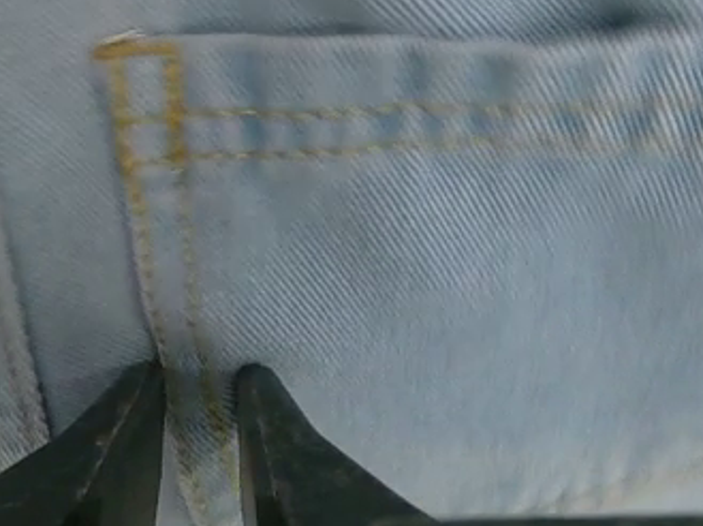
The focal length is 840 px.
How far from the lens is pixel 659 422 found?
18.7 cm

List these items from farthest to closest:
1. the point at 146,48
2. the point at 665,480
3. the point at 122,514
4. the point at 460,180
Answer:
the point at 665,480
the point at 460,180
the point at 146,48
the point at 122,514

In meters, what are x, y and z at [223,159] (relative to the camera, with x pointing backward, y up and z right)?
(-0.131, 0.016, -0.020)

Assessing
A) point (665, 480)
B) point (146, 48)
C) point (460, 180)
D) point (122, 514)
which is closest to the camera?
point (122, 514)

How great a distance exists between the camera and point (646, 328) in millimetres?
173

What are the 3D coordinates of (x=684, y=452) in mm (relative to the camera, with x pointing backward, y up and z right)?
(-195, -42, 73)

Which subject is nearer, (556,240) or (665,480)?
(556,240)

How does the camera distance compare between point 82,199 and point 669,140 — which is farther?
point 669,140

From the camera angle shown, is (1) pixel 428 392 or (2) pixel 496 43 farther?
(1) pixel 428 392

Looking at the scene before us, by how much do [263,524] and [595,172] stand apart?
0.314ft

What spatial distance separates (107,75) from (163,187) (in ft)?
0.063

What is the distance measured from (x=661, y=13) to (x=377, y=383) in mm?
77

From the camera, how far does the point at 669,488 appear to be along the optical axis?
7.88 inches

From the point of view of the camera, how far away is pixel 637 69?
14.2 centimetres

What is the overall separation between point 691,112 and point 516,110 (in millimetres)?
30

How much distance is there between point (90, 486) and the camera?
0.277ft

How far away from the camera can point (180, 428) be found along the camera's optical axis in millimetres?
149

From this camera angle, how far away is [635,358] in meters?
0.176

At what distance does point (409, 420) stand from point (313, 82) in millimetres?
69

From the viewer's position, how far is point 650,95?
14.5cm

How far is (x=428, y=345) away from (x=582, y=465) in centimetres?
5.4

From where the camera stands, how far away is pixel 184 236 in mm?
134

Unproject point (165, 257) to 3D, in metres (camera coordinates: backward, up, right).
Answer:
(-0.134, 0.001, -0.031)
